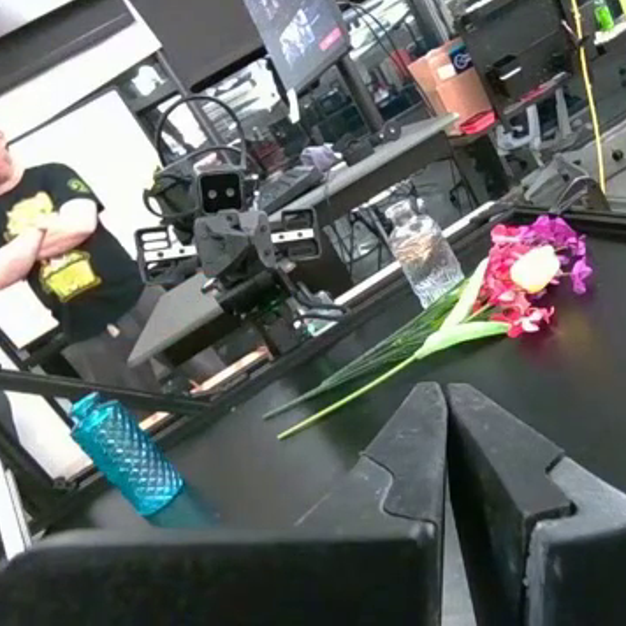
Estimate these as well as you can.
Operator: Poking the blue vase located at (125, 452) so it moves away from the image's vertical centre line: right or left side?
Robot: Right
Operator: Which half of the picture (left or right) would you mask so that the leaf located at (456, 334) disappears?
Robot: Right
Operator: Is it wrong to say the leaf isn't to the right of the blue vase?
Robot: Yes
